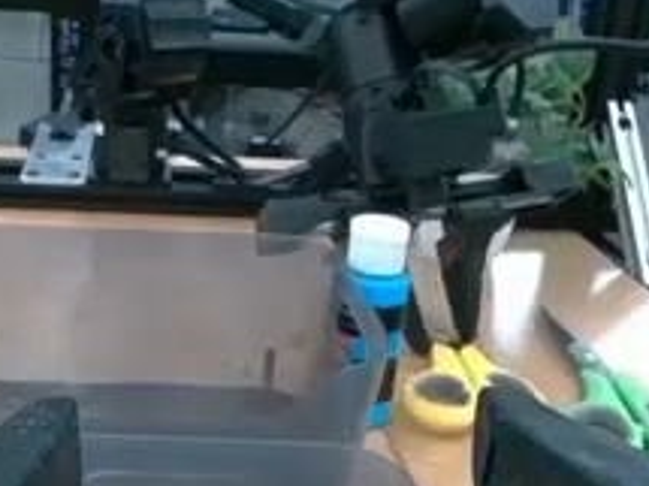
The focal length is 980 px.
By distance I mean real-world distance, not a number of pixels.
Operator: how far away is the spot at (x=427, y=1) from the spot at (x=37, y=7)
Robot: Approx. 30.3 inches.
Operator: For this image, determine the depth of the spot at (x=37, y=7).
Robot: Approx. 45.6 inches.
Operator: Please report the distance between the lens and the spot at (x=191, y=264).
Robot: Approx. 18.9 inches.
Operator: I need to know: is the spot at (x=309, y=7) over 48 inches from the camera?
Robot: No.
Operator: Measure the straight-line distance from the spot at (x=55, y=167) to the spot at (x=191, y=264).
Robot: Approx. 12.7 inches.
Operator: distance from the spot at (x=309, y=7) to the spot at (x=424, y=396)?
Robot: Approx. 9.2 inches.
